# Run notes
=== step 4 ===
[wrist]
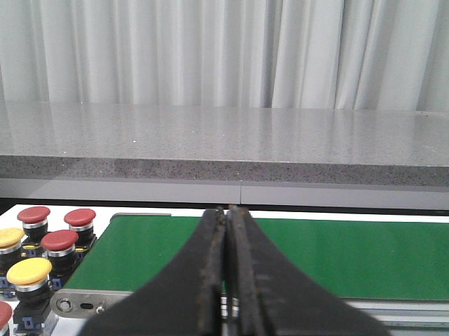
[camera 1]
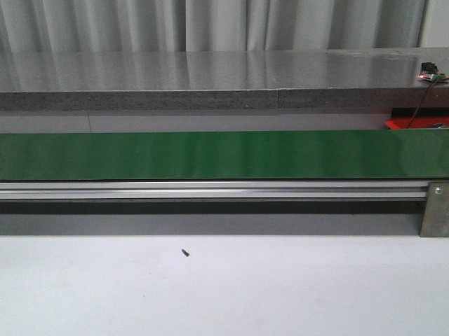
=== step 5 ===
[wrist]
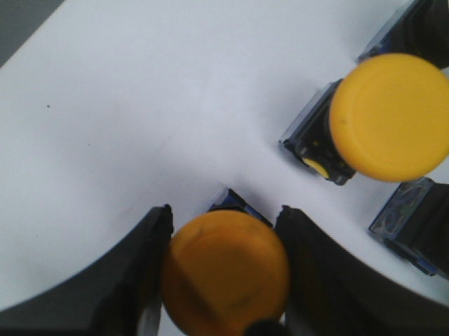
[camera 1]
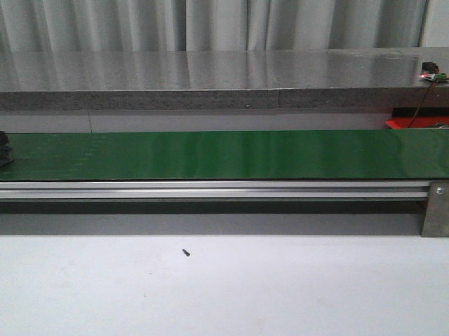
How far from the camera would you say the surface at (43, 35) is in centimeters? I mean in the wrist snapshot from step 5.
17.2 cm
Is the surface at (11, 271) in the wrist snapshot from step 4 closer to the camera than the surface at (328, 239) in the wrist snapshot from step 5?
no
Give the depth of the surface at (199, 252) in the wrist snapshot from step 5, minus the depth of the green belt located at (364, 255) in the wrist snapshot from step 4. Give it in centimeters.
-27.0 cm
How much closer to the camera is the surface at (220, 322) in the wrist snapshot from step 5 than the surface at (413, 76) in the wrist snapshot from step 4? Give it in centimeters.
87.2 cm
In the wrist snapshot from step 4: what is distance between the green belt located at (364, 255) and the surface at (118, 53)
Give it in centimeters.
90.2 cm
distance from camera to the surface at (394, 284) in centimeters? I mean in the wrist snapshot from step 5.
7.5 cm
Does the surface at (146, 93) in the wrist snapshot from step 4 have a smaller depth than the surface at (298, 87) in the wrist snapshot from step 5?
no
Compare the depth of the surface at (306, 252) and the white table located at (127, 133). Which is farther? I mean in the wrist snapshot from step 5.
the white table located at (127, 133)
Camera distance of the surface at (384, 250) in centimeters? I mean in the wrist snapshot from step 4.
38.0 cm
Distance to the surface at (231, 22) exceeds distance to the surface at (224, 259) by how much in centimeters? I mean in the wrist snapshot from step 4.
87.5 cm
